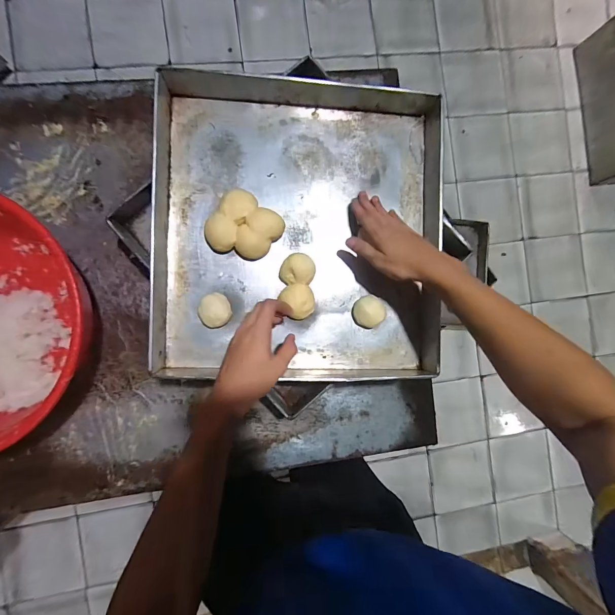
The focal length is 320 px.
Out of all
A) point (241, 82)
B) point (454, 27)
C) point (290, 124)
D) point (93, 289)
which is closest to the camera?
point (241, 82)

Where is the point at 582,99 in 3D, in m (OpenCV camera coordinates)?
(1.432, -1.083, 1.693)

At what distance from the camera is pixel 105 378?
637 mm

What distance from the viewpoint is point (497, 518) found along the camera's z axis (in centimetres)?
159.2

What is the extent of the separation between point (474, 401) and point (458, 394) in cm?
8.2

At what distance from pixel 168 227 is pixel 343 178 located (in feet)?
1.020

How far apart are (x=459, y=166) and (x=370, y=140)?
1.248 meters

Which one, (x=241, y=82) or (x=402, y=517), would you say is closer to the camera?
(x=241, y=82)

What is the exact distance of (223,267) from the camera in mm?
548

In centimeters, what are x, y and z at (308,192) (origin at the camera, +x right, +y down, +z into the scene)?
(0.1, -20.1, 56.7)

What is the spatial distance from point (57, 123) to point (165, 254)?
39.7cm

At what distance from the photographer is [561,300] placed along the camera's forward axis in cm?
173.6

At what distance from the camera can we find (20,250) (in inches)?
24.60

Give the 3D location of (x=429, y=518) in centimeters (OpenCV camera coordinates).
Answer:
(58.0, 100.9, 155.1)

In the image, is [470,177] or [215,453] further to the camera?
[470,177]

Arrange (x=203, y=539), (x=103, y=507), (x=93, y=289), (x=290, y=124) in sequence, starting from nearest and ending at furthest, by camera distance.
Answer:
(x=203, y=539)
(x=290, y=124)
(x=93, y=289)
(x=103, y=507)

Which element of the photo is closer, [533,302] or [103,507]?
[103,507]

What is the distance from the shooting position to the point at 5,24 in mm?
1402

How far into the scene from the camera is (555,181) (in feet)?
5.500

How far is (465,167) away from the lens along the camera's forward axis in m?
1.582

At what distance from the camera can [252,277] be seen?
55.4 cm

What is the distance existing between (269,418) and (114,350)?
0.339m

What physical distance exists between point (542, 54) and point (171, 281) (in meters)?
2.218
